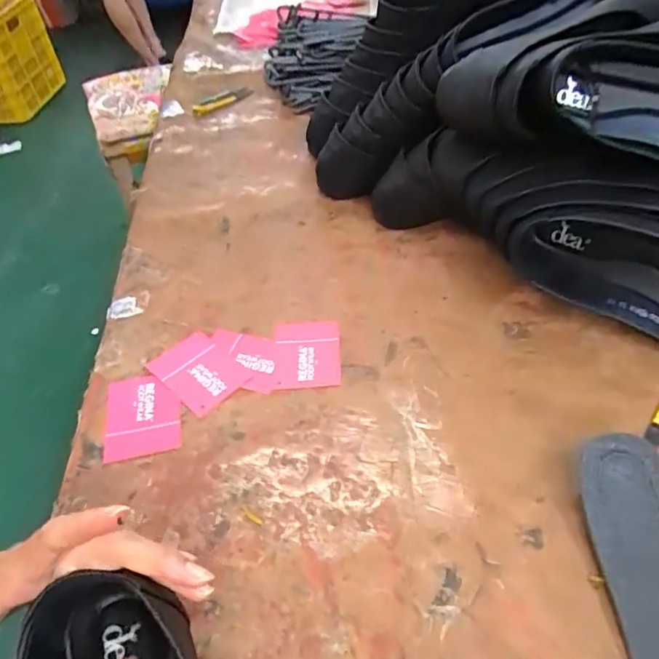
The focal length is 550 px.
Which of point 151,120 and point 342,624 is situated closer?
point 342,624

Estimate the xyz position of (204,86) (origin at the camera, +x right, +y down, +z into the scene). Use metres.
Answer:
(-0.190, -0.369, 0.827)

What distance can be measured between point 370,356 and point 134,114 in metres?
1.03

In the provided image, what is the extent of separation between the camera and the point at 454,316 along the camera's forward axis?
47.8cm

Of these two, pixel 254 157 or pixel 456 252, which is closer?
pixel 456 252

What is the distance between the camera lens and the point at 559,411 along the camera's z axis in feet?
1.31

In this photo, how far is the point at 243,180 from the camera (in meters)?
0.65

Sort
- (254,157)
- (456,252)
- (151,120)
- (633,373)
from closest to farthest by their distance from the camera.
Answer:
(633,373) → (456,252) → (254,157) → (151,120)

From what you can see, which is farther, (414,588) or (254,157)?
(254,157)

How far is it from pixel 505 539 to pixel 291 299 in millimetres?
274

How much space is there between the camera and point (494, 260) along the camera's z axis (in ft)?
1.72

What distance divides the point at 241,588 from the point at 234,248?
34.8 cm

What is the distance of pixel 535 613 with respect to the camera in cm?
30.9

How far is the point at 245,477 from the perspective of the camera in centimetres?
38.6

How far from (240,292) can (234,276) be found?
0.086 ft

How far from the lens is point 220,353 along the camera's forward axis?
465 millimetres

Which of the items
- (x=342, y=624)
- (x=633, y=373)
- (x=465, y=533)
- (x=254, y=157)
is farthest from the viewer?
(x=254, y=157)

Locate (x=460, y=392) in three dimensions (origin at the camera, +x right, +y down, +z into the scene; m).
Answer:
(0.101, 0.049, 0.421)

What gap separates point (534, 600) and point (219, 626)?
0.598ft

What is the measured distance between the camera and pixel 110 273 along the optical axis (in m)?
1.78

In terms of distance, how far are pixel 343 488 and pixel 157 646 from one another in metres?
0.14

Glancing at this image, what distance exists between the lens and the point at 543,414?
0.40 metres

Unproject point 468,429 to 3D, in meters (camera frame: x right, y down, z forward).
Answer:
(0.101, 0.073, 0.397)
